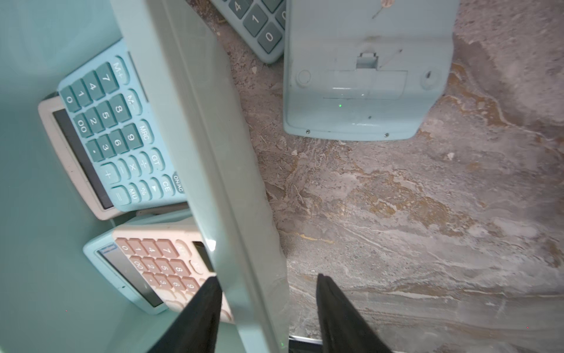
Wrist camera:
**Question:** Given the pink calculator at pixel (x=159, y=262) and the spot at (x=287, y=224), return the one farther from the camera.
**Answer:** the spot at (x=287, y=224)

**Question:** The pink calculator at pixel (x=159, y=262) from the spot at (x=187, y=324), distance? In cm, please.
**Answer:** approx. 13.2 centimeters

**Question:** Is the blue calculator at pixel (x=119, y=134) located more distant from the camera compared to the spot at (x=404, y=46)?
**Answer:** yep

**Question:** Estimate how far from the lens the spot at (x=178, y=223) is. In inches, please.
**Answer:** approx. 6.4 inches

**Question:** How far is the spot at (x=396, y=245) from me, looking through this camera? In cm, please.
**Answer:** approx. 21.7 centimeters

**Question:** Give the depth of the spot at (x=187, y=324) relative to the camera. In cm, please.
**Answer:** approx. 6.4 centimeters

